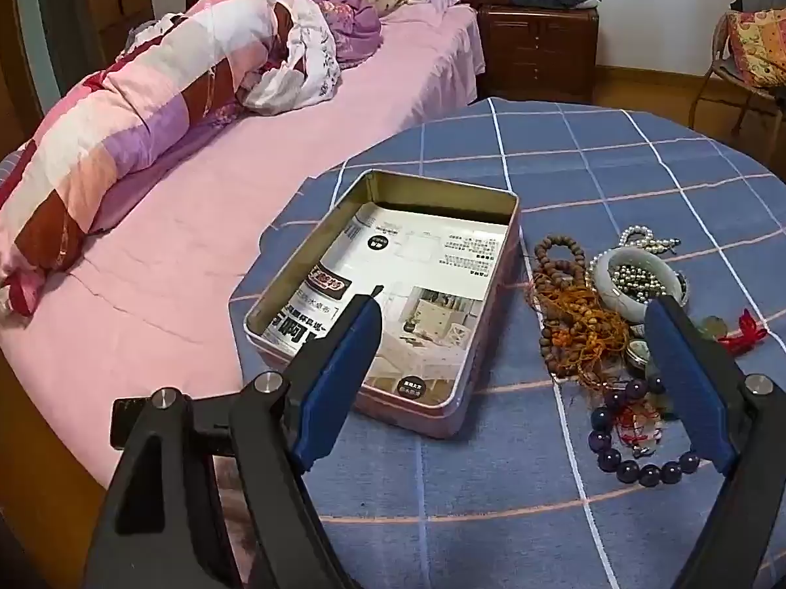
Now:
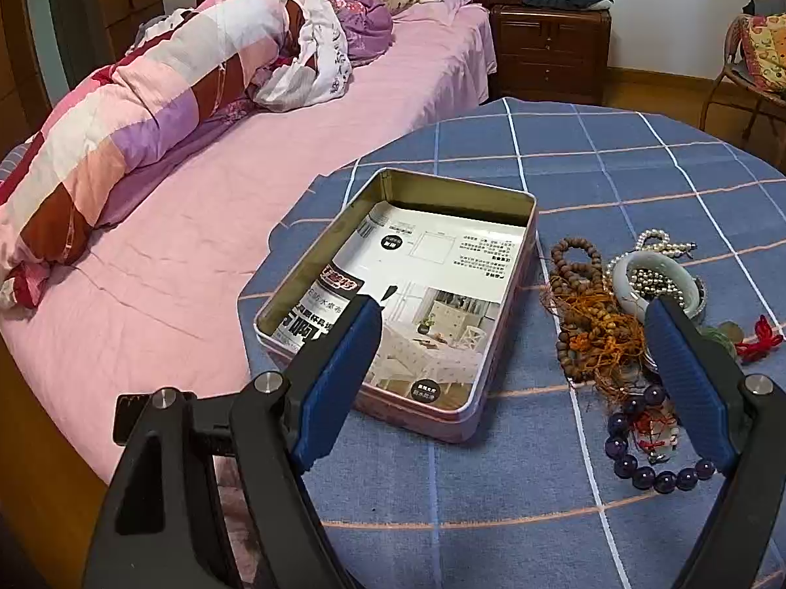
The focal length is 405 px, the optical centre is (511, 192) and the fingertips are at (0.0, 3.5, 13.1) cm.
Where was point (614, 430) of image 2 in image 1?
[597, 424]
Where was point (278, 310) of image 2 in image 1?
[268, 311]
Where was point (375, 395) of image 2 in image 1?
[364, 392]
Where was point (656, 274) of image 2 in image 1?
[639, 270]
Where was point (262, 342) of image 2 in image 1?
[253, 342]
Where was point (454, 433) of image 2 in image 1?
[441, 428]
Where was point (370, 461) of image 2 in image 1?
[360, 457]
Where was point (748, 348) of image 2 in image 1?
[732, 342]
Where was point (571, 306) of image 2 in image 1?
[554, 303]
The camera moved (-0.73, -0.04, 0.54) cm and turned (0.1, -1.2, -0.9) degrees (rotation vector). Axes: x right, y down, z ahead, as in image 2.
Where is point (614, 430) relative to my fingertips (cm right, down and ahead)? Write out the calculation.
Same point in image 1: (597, 424)
Lens distortion: too large to triangulate
Estimated depth ≈ 21.0 cm
Right of the camera ≈ 6.3 cm
Down from the camera ≈ 14.5 cm
Offset = (right, down, depth) − fingertips = (6.3, 14.5, 21.0) − (0.0, 3.5, 13.1) = (6.3, 11.0, 7.9) cm
Would the fingertips close on that exact spot? no
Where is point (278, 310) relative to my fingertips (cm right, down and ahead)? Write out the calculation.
Same point in image 1: (268, 311)
Lens distortion: too large to triangulate
Estimated depth ≈ 24.0 cm
Right of the camera ≈ -16.2 cm
Down from the camera ≈ 8.2 cm
Offset = (right, down, depth) − fingertips = (-16.2, 8.2, 24.0) − (0.0, 3.5, 13.1) = (-16.2, 4.7, 10.9) cm
Would the fingertips close on that exact spot? no
